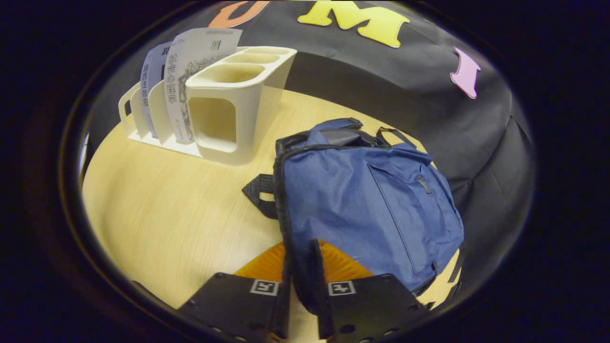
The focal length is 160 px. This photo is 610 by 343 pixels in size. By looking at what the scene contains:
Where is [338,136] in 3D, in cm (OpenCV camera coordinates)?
(6.8, -10.3, 27.1)

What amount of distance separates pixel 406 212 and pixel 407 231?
38mm

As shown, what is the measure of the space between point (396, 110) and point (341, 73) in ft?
0.850

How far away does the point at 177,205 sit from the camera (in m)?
0.179

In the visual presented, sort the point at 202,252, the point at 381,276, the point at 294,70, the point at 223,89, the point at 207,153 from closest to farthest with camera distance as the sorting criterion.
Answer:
1. the point at 381,276
2. the point at 223,89
3. the point at 202,252
4. the point at 207,153
5. the point at 294,70

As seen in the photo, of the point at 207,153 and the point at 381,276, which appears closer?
the point at 381,276

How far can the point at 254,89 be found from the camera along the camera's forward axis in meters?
0.138

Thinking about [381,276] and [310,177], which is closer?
[381,276]

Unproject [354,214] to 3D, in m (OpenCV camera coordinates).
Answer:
(0.067, 0.040, 0.189)

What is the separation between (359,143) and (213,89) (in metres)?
0.268

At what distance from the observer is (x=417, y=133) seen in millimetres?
512

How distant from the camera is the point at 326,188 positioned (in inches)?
7.92

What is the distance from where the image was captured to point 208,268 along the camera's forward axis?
144 mm

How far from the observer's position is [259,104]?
16.8cm

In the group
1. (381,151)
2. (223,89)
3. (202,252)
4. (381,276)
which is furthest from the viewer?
(381,151)

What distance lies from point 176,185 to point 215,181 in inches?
2.92

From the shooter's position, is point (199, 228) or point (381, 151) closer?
point (199, 228)

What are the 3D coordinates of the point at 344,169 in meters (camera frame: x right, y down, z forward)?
(0.063, -0.028, 0.223)

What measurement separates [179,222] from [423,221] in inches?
15.20

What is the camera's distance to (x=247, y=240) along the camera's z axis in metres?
0.184

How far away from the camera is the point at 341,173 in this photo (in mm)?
219

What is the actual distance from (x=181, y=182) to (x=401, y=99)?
692 mm

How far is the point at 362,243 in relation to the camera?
0.174 metres
